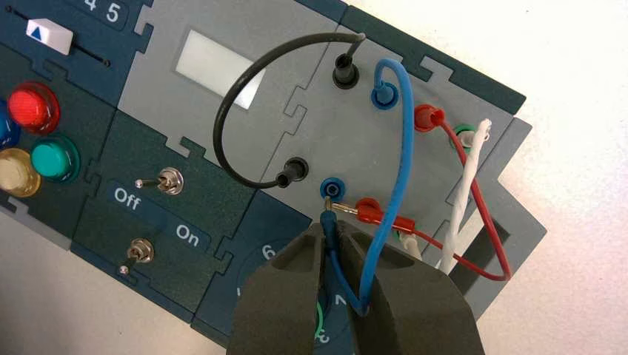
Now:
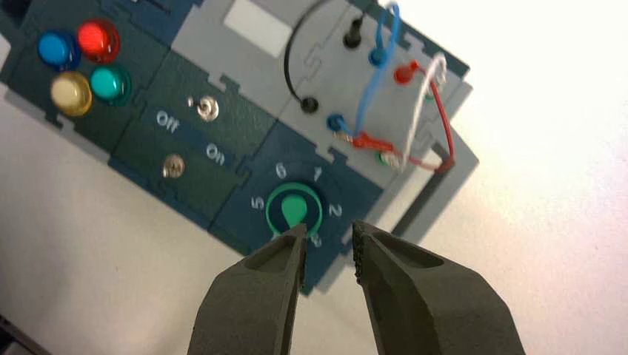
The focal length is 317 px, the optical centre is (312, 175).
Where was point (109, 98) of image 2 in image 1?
[56, 176]
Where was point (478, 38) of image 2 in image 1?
[530, 34]
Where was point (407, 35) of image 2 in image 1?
[427, 60]
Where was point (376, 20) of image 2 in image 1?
[377, 42]
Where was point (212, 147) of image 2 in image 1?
[182, 226]
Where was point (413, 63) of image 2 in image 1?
[438, 110]
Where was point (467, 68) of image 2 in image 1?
[523, 97]
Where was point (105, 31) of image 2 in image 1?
[39, 95]
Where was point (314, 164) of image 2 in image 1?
hidden
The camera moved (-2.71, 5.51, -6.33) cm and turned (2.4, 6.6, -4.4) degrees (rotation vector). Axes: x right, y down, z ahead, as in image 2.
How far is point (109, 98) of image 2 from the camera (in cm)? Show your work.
Same point in image 1: (56, 176)
Lens distortion: small
Corrected for the turn = (56, 176) rotated by (-2.4, -6.6, 4.4) degrees = (-10, 167)
Parallax in x = -10 - 109 = -119 px
Pixels from centre = -10 - 312 = -322 px
Depth = (focal length * move right - pixels from centre * move ahead) / parallax = (317 * (-2.71) - (-322) * (-6.33)) / (-119) = (-859.07 - 2038.26) / (-119) = -2897.33 / (-119) = 24.3 cm
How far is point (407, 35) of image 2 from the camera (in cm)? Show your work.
Same point in image 1: (427, 60)
Lens distortion: small
Corrected for the turn = (427, 60) rotated by (-2.4, -6.6, 4.4) degrees = (393, 86)
Parallax in y = 86 - 35 = 51 px
Pixels from centre = 86 - 175 = -89 px
Depth = (focal length * move down - pixels from centre * move ahead) / parallax = (317 * 5.51 - (-89) * (-6.33)) / 51 = (1746.67 - 563.37) / 51 = 1183.3 / 51 = 23.2 cm
